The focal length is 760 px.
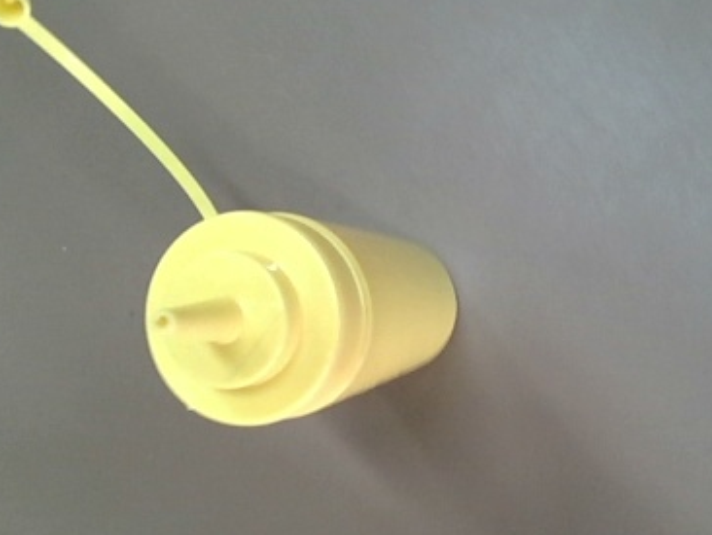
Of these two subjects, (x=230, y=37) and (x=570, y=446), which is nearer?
(x=570, y=446)

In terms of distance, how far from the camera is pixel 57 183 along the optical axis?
42.8 cm

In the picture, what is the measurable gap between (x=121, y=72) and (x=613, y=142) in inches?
10.15

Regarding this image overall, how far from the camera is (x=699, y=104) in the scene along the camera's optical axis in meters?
0.325

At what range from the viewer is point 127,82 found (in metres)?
0.414

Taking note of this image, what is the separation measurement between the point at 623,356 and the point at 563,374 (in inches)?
1.12

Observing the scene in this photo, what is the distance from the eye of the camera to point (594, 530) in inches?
13.19

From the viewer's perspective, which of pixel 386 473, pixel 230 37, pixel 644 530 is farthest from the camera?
pixel 230 37

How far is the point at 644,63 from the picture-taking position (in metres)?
0.333

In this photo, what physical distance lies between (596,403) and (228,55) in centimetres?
25.2

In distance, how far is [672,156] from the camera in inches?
12.93

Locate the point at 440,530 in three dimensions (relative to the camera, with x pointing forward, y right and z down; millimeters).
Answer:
(358, 41, 127)

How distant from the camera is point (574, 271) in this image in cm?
34.1

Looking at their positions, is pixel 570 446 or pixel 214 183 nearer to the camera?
pixel 570 446

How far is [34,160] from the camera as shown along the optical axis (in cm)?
43.2

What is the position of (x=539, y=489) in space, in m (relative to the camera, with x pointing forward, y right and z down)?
(0.343, 0.086, 0.104)

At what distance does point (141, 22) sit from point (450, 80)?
171mm
